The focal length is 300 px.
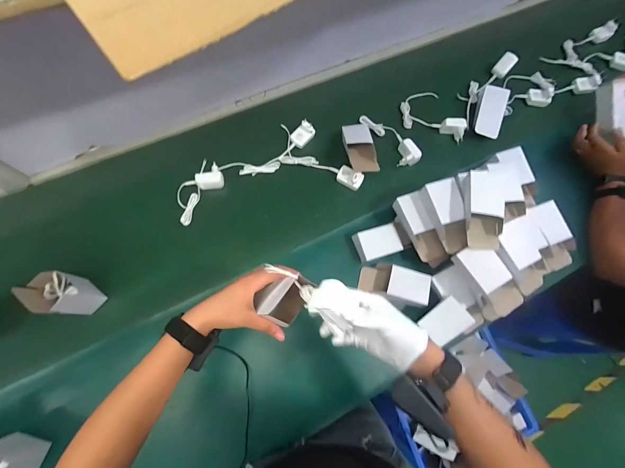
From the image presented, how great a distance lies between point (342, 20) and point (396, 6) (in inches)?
6.39

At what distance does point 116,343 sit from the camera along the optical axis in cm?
61.2

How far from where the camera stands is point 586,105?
2.767ft

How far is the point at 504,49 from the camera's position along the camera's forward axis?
2.837 feet

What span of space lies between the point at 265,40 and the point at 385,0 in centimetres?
33.6

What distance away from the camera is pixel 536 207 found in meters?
0.684

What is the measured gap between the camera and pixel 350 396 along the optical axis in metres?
0.618

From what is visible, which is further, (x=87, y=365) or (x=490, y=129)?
(x=490, y=129)

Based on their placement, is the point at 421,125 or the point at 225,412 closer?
the point at 225,412

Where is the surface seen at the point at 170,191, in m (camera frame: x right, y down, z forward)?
(-0.357, -0.106, 0.746)

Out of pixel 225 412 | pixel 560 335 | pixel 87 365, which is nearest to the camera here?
pixel 87 365

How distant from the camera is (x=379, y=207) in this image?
2.450 feet

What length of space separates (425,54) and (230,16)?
83.2cm

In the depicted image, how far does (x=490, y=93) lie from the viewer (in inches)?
31.64

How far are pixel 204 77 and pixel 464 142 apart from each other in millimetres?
679

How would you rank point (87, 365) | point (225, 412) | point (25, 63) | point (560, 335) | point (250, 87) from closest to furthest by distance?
point (25, 63), point (87, 365), point (225, 412), point (250, 87), point (560, 335)

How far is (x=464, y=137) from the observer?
0.792 metres

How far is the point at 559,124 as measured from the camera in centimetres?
84.5

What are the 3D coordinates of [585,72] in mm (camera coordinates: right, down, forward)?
(831, -491, 904)

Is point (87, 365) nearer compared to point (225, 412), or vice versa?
point (87, 365)

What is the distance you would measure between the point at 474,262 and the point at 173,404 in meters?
0.704

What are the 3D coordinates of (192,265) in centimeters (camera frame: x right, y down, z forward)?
(-30.5, 8.0, 75.5)

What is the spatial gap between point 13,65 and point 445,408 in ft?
2.531
